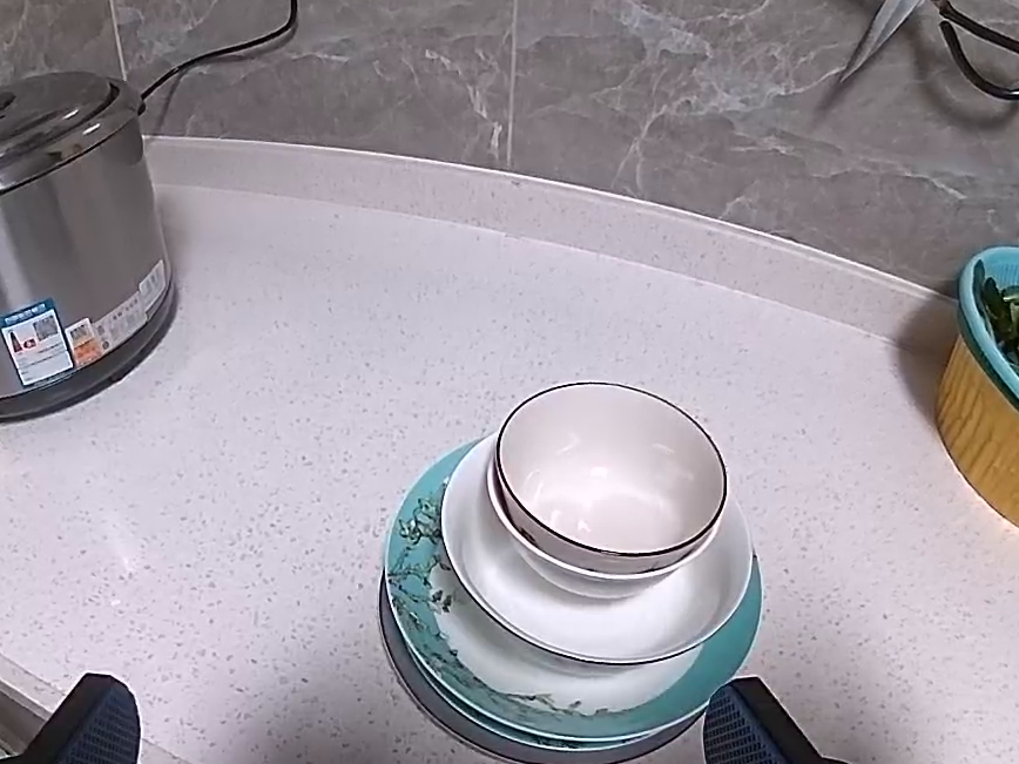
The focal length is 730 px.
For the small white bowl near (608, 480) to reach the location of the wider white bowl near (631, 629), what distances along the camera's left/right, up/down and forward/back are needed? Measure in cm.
0.9 right, 9.2 down, 2.5 back
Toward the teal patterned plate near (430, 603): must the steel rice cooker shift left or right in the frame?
right
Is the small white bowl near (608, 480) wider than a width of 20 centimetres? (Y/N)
N
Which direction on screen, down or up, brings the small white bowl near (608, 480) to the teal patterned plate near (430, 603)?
down
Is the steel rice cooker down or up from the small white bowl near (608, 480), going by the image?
up
